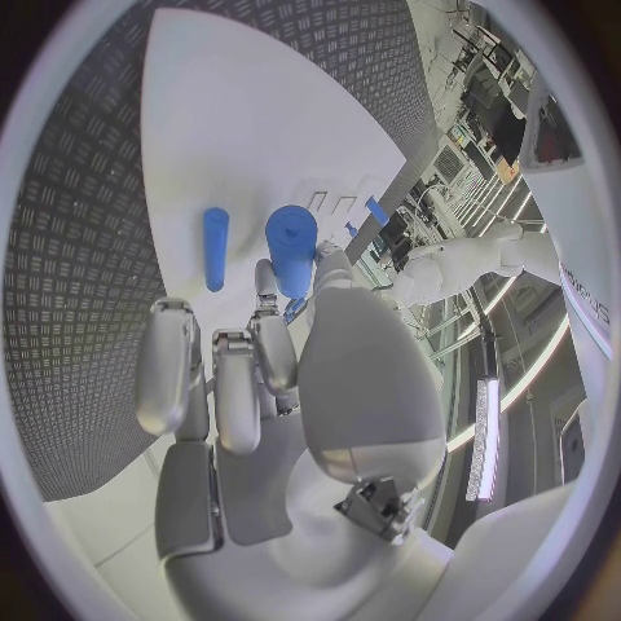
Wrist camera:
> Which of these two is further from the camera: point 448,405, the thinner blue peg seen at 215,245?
point 448,405
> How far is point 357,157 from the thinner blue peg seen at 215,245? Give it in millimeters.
roughly 158 millimeters
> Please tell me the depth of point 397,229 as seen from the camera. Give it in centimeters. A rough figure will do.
roughly 162 centimeters
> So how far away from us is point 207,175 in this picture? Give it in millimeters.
roughly 70 millimeters
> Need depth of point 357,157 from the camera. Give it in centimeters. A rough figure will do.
roughly 15 centimeters
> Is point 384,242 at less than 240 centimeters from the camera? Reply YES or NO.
YES
